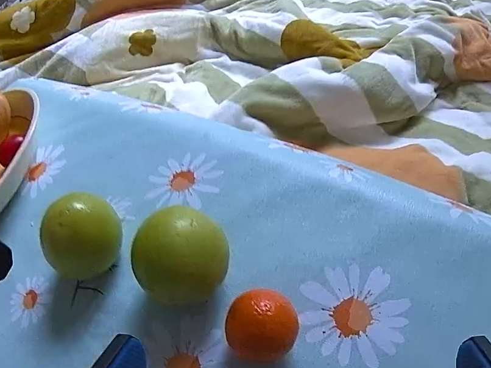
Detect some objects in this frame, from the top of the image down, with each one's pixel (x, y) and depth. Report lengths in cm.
green round fruit: [81, 234], 18.5 cm
green round fruit: [180, 255], 17.3 cm
orange citrus fruit: [262, 325], 16.8 cm

